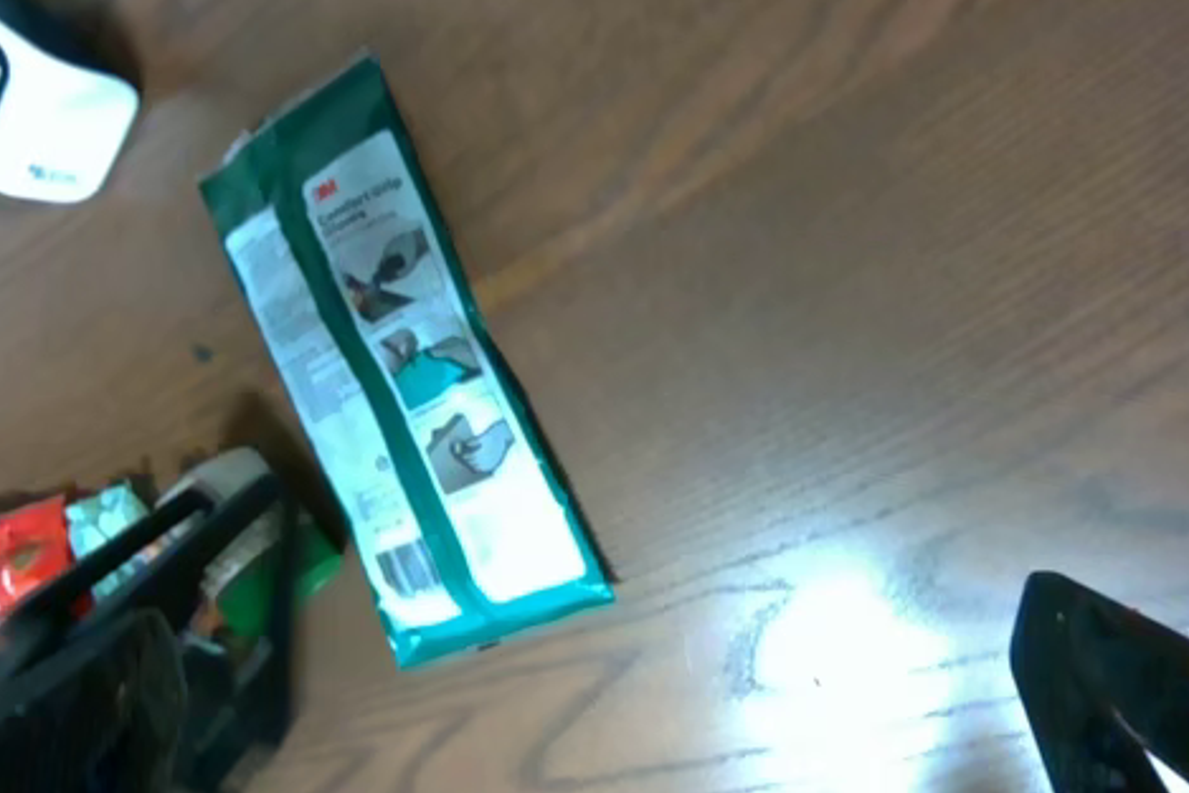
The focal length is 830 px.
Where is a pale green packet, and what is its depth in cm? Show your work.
Location: (417, 421)
Endpoints: (287, 109), (508, 635)
Apparent span = √((508 - 287)² + (635 - 109)²) = 571 px
True span ≈ 30.3 cm
Depth = focal length × true span / apparent span = 830 × 30.3 / 571 = 44.0 cm
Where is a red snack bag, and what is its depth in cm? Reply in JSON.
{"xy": [11, 551], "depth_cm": 55.6}
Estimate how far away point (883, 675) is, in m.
0.365
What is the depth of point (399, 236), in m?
0.415
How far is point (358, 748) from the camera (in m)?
0.494
